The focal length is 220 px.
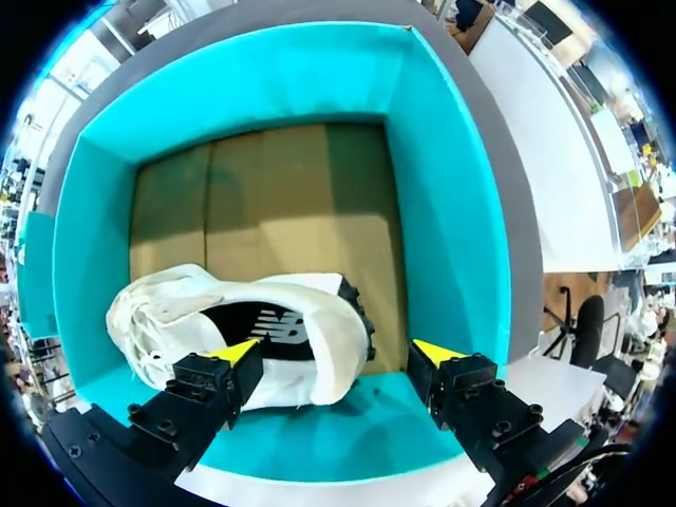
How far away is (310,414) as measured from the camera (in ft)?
0.453

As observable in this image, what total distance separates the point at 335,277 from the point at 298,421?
0.128 m

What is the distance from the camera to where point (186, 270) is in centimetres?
19.0

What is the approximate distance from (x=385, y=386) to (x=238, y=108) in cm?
31.2

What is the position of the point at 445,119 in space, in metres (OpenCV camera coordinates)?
(0.067, -0.085, 0.106)

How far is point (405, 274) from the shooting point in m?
0.219

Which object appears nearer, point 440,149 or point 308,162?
point 440,149

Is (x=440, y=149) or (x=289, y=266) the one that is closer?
(x=440, y=149)

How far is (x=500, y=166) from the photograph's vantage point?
0.235 m

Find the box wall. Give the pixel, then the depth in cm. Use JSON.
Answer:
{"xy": [444, 211], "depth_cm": 13.3}

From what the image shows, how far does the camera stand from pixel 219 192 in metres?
0.220

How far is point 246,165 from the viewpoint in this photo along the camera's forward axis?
222 mm

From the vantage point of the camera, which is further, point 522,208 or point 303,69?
point 522,208

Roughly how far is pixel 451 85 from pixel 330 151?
0.510 feet

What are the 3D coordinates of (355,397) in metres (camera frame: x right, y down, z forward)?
(0.016, 0.117, 0.163)

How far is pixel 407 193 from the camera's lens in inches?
7.66

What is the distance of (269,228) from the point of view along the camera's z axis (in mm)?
217

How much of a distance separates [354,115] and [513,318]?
32.6cm
